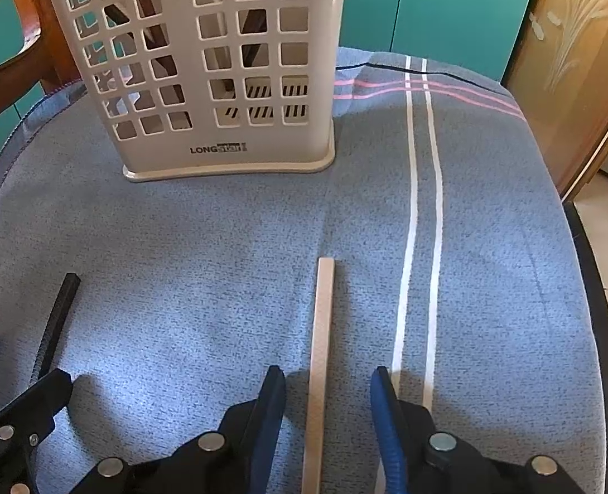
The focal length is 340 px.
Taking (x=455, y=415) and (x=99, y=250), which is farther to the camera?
(x=99, y=250)

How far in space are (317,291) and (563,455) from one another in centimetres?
12.4

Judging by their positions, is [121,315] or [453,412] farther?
[121,315]

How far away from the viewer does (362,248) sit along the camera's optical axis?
0.155 metres

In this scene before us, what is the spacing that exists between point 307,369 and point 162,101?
0.146 meters

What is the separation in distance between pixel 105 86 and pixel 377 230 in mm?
160

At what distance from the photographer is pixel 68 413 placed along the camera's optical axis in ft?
0.361

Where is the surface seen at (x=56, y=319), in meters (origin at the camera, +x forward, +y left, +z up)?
(0.133, 0.122, -0.030)

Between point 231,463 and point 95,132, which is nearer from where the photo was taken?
point 231,463

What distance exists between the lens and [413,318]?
0.133 m

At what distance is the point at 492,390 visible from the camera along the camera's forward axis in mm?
109

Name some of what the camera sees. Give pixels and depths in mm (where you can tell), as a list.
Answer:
- holder [216, 64]: 141 mm
- pale chopstick [318, 387]: 117 mm
- black chopstick [54, 326]: 131 mm
- glass door [596, 42]

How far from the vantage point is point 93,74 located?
0.136 m

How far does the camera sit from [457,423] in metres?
0.103

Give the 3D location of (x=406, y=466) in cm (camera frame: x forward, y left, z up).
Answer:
(6.5, -2.3, -5.1)

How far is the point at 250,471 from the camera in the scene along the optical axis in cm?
6.6

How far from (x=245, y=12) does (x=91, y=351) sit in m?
0.162

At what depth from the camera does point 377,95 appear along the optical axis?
22.6 cm
